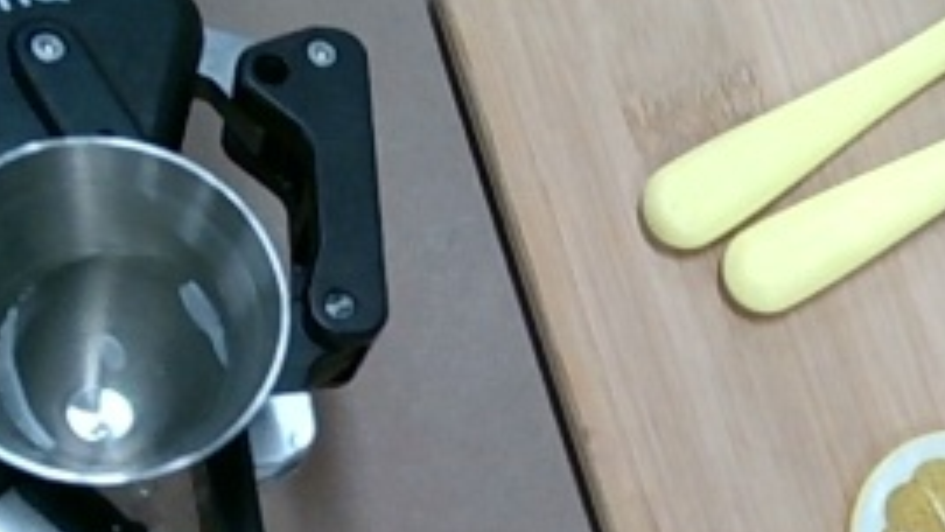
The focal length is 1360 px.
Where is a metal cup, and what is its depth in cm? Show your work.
Position in the image: (89, 288)
Endpoints: (94, 138), (94, 484)
Apparent span = 484 − 138 = 346 px
Real span ≈ 4.7 cm
Distance from the camera = focal length × real span ÷ apparent span = 1360 × 4.7 ÷ 346 = 18.5 cm
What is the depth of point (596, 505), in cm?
33.3
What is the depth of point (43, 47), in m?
0.20
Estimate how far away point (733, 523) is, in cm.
32.8
